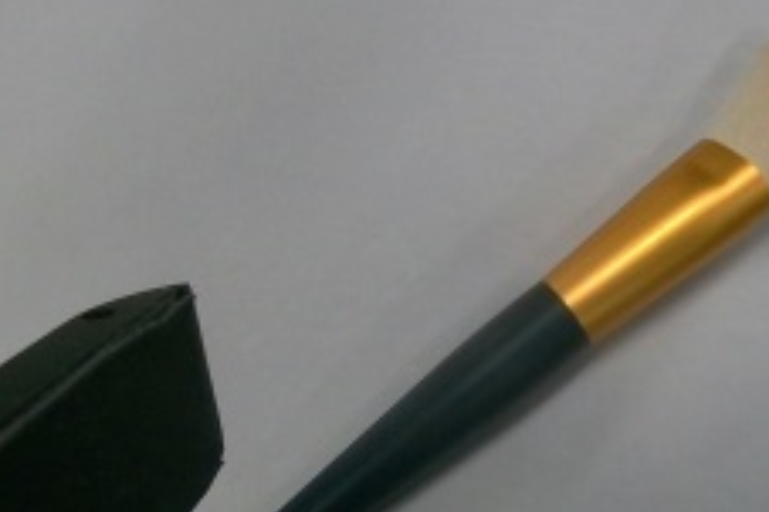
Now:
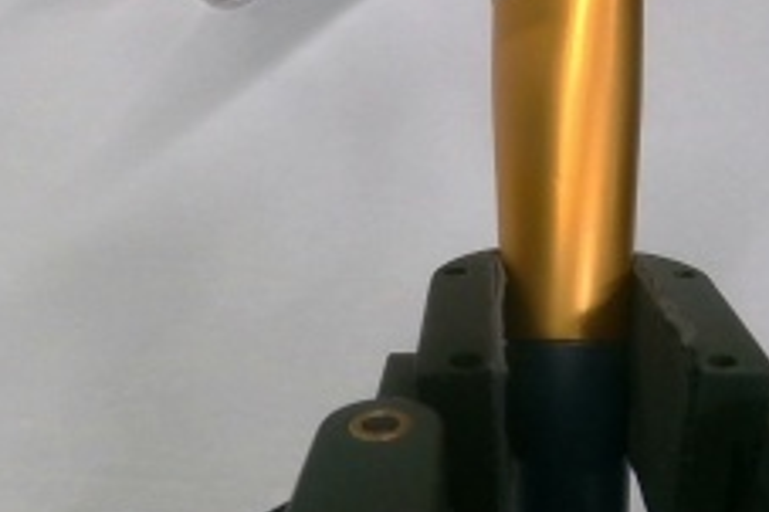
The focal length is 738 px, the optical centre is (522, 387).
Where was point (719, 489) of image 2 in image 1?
on the gripper
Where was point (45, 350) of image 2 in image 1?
[380, 160]
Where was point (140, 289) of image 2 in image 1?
[473, 87]
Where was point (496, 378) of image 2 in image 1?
on the gripper
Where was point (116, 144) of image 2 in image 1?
out of view
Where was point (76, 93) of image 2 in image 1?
out of view
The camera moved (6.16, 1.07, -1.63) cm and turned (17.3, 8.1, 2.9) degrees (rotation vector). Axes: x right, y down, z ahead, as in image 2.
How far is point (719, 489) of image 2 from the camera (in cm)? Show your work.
Match in image 1: it moves with the camera, so can't triangulate
Depth by eye ≈ 8.5 cm
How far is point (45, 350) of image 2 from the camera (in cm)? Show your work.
Match in image 1: (380, 160)
Lens distortion: small
With the camera's turn undone = (380, 160) rotated by (-17.3, -8.1, -2.9) degrees = (270, 396)
Disparity in x = 270 - 45 = 225 px
Pixels from centre = 270 - 522 = -252 px
Depth = (focal length × move right - pixels from centre × move ahead) / disparity = (738 × 6.16 - (-252) × (-1.63)) / 225 = (4546.08 - 410.76) / 225 = 4135.32 / 225 = 18.4 cm
